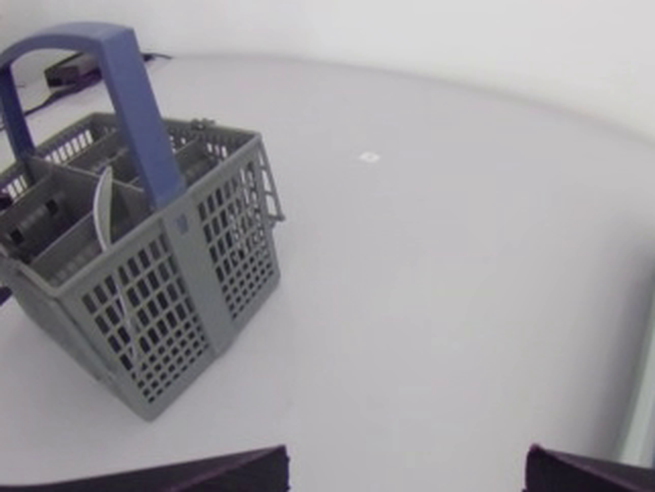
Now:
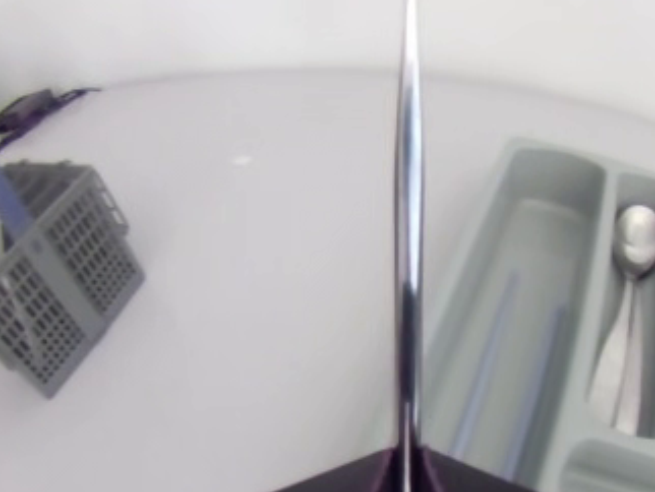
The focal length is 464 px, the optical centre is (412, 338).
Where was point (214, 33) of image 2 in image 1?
[314, 23]
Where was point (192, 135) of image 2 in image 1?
[299, 126]
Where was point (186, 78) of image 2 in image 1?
[273, 65]
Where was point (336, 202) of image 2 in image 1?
[493, 228]
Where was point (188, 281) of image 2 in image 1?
[336, 291]
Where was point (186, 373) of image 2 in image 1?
[355, 400]
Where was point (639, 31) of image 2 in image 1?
out of view
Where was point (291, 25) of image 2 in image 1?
[405, 29]
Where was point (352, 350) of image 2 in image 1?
[547, 392]
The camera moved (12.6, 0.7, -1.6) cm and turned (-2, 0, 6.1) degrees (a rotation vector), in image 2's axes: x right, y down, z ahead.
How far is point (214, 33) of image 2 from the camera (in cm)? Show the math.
Same point in image 1: (314, 23)
Lens distortion: too large to triangulate
Depth: about 62.5 cm
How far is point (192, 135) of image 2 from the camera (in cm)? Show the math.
Same point in image 1: (299, 126)
Lens distortion: too large to triangulate
Depth: about 52.7 cm
